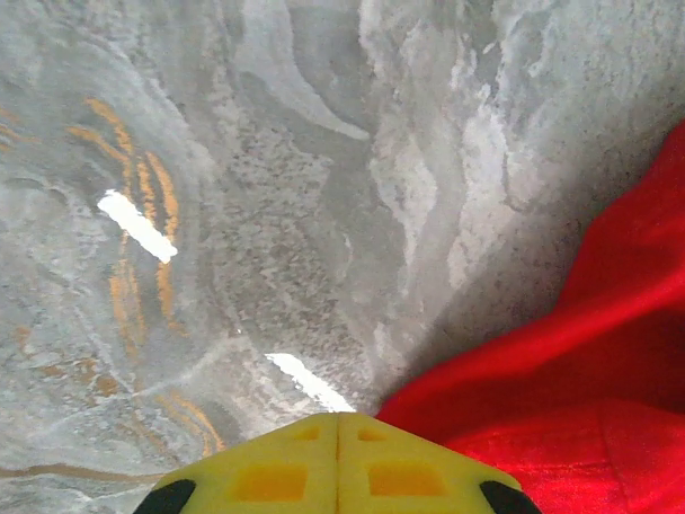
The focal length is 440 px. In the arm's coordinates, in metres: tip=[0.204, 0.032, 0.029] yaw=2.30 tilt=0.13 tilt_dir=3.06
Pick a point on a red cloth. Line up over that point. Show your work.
Red cloth: at (571, 402)
Going straight down, the gripper lands at: (330, 384)
Error right in the picture ≈ 0.055 m
Error up in the picture ≈ 0.000 m
Picture right, in the arm's axes = (cos(yaw), sin(yaw)) = (cos(2.30), sin(2.30)) = (-0.666, 0.746)
Picture up, in the arm's axes = (-sin(yaw), cos(yaw)) = (-0.746, -0.666)
Move = error right · picture right + error up · picture up = 0.055 · (-0.666, 0.746) + 0.000 · (-0.746, -0.666) = (-0.037, 0.041) m
New position = tip + move = (0.204, 0.032) + (-0.037, 0.041) = (0.167, 0.073) m
Distance to move = √((-0.037)² + 0.041²) = 0.055 m
Lined up before moving (within 0.02 m)? 0.055 ≥ 0.02, so no
